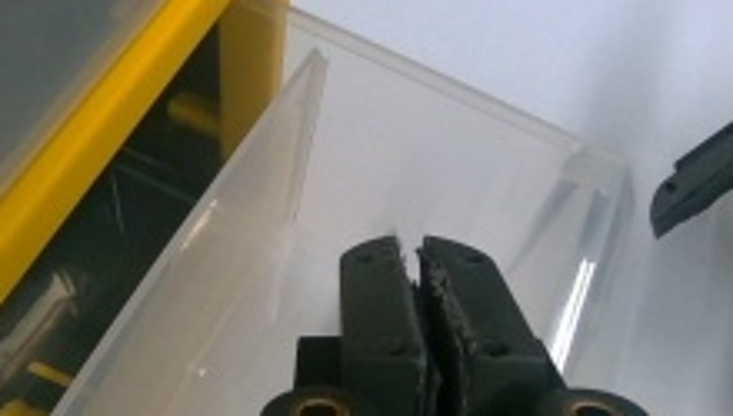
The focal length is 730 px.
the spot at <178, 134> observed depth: 226 millimeters
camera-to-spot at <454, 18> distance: 338 millimeters
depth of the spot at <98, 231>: 232 millimeters
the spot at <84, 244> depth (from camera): 230 millimeters
